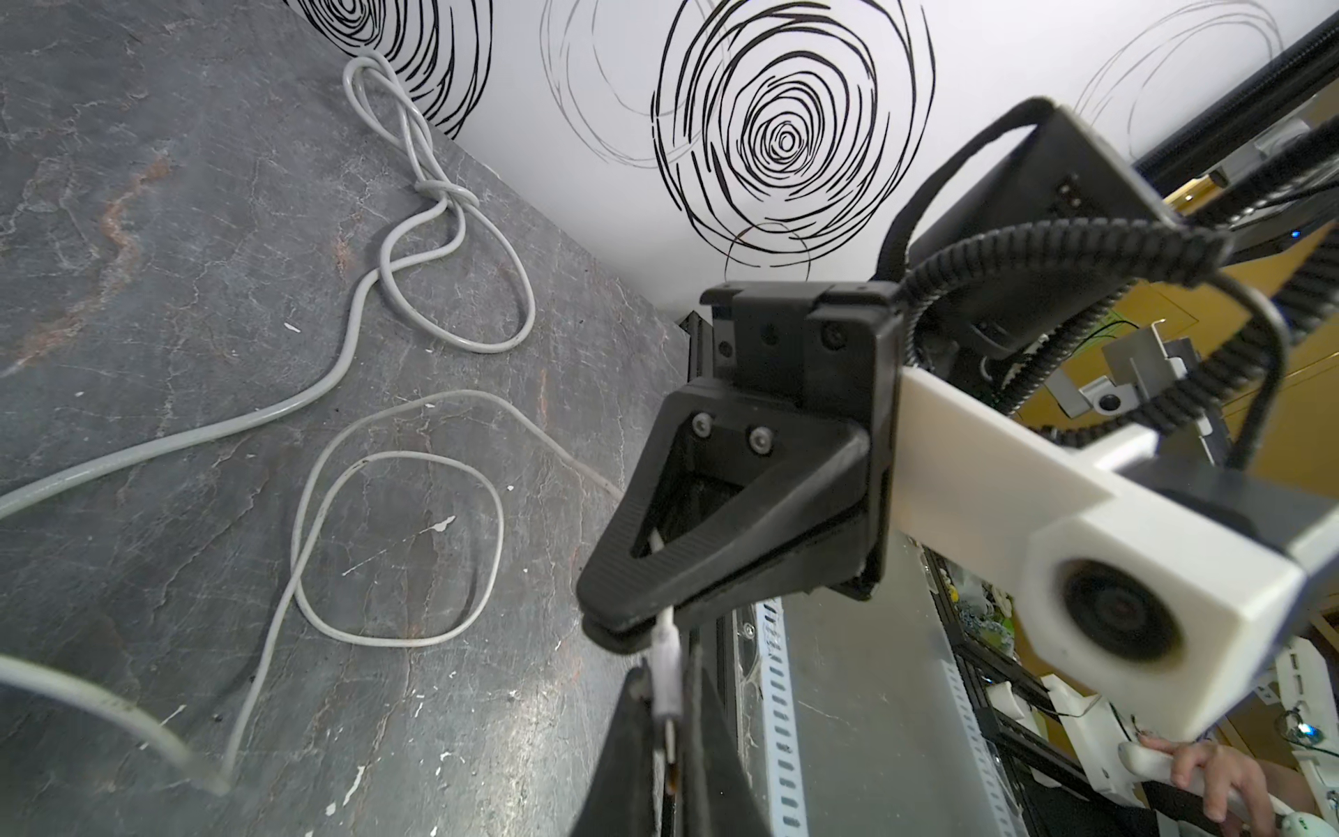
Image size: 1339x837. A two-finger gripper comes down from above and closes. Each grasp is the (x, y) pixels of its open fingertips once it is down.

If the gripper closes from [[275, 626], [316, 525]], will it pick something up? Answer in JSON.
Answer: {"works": false, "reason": "slips"}

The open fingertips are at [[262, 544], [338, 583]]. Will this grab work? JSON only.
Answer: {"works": true}

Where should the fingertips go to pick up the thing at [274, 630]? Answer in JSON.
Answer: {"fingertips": [[255, 586], [320, 596]]}

